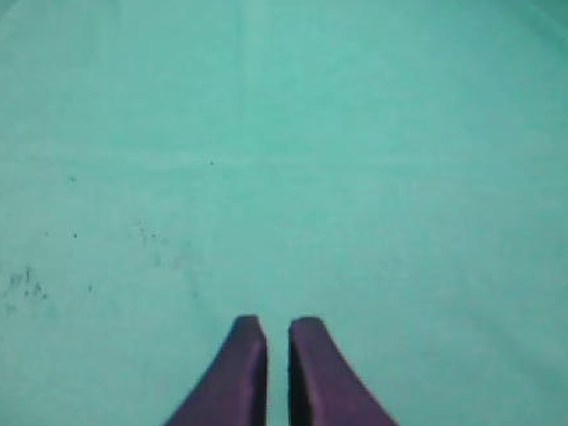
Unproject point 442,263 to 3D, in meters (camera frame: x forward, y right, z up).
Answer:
(0.319, 0.078, -0.025)

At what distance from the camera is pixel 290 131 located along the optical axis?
1.354 feet

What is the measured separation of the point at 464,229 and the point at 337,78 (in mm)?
174

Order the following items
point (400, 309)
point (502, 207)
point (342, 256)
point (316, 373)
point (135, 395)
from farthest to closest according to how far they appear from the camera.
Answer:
point (502, 207), point (342, 256), point (400, 309), point (135, 395), point (316, 373)

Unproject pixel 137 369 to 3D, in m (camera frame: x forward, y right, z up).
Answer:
(0.279, -0.063, -0.067)

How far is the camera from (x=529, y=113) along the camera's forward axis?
16.42 inches

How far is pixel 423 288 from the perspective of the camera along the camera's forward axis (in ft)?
1.007

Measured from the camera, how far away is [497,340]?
284 mm

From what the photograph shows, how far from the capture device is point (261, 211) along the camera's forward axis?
0.354 meters

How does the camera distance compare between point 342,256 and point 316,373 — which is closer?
point 316,373

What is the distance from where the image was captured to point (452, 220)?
34.3 cm

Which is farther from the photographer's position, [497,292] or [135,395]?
[497,292]

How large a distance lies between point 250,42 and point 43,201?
225 millimetres

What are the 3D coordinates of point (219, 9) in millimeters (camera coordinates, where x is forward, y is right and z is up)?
(565, -59, 183)

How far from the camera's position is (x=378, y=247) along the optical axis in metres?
0.329

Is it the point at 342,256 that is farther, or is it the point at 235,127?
the point at 235,127

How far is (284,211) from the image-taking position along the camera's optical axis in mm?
353

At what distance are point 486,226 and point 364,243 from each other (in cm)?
6.5

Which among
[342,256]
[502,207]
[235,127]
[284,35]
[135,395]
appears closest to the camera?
[135,395]

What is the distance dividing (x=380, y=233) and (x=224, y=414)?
261 millimetres

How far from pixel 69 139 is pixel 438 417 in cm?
28.8

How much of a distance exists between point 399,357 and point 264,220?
10.9 centimetres

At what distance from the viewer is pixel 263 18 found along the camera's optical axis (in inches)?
21.49
